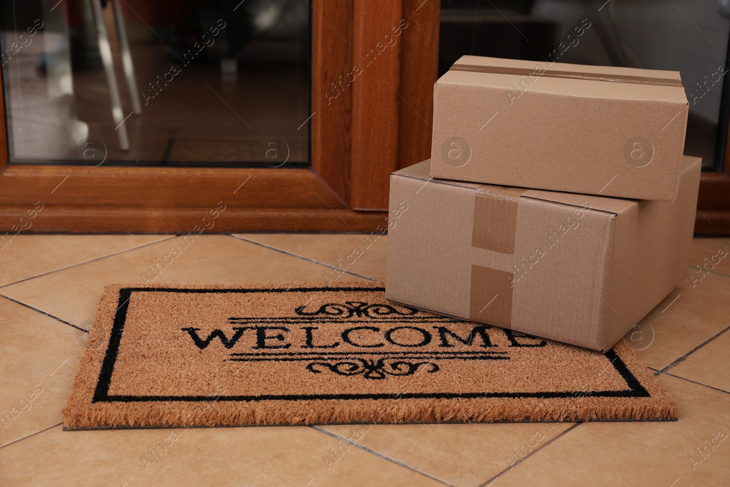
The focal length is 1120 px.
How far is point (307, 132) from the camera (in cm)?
158.7
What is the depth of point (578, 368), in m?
1.158
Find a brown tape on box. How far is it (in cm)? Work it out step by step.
Position in the image: (564, 75)
Opposite edges: (452, 66), (680, 81)
Apparent span = √((680 - 452)² + (81 - 66)²) = 228 px
Real span ≈ 24.9 cm
Distance = focal length · real span / apparent span = 1120 · 24.9 / 228 = 122.3 cm
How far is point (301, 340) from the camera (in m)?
1.202
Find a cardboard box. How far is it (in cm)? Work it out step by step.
Position in the image: (536, 255)
Opposite edges: (388, 246), (688, 261)
Apparent span = √((688 - 388)² + (261 - 246)²) = 300 px
Real span ≈ 32.4 cm
Distance = focal length · real span / apparent span = 1120 · 32.4 / 300 = 121.0 cm
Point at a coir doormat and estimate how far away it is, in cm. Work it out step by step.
Position in the image: (331, 365)
Opposite edges: (86, 352), (668, 395)
Apparent span = √((668 - 86)² + (395 - 352)²) = 584 px
Real span ≈ 59.9 cm
Distance = focal length · real span / apparent span = 1120 · 59.9 / 584 = 114.9 cm
